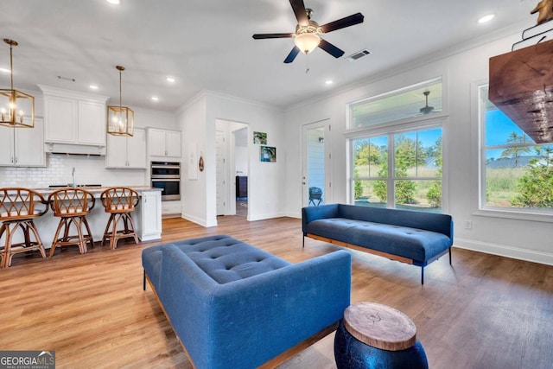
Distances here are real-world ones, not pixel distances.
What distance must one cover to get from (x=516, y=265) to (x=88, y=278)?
488cm

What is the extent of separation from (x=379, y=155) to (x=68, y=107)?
647 cm

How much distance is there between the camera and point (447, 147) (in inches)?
143

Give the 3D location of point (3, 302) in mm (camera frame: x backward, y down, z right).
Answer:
(-2051, 1030, -2380)

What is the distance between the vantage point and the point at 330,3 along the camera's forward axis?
2570 millimetres

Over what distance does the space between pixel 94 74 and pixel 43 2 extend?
6.30 ft

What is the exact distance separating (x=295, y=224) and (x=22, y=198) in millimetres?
4414

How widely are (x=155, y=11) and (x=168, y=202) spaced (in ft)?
15.2

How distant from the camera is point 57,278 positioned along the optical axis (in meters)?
2.54

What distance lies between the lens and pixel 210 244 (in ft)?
7.07

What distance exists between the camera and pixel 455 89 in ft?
11.5

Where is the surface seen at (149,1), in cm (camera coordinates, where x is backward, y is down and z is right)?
(-249, -194, -134)

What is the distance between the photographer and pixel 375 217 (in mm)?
3432

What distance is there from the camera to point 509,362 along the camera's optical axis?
1.39 metres

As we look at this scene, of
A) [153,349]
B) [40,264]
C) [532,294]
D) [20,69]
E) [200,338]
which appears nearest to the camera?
[200,338]

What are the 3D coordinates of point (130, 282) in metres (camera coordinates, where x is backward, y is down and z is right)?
(-2.46, 1.02, -1.53)

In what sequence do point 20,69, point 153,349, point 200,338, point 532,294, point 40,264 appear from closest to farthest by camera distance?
point 200,338
point 153,349
point 532,294
point 40,264
point 20,69

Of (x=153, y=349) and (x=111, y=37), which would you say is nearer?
(x=153, y=349)

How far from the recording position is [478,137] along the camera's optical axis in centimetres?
334

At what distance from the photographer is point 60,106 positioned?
4867 mm

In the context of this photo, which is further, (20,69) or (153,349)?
(20,69)

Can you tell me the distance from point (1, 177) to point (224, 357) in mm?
6608
